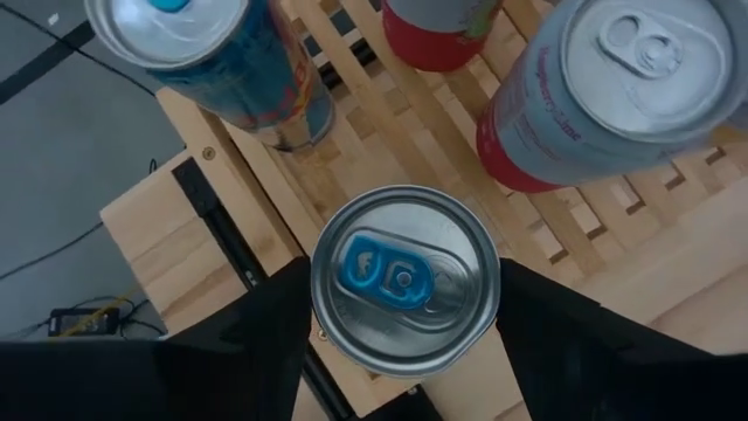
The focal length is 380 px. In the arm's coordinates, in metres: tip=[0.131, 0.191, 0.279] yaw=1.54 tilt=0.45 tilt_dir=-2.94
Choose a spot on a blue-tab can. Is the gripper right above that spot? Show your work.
Blue-tab can: pixel (406, 278)
Going straight down, the gripper lands at: (411, 280)
Error right in the picture ≈ -0.001 m
Error up in the picture ≈ 0.001 m
Picture right, in the arm's axes = (cos(yaw), sin(yaw)) = (cos(1.54), sin(1.54)) = (0.031, 1.000)
Picture up, in the arm's axes = (-sin(yaw), cos(yaw)) = (-1.000, 0.031)
Move = error right × picture right + error up × picture up = -0.001 × (0.031, 1.000) + 0.001 × (-1.000, 0.031) = (-0.001, -0.001) m
Target = tip + move = (0.131, 0.191) + (-0.001, -0.001) = (0.130, 0.190) m
Length of the move = √((-0.001)² + (-0.001)²) = 0.001 m
Lined up (within 0.02 m)? 0.001 < 0.02, so yes
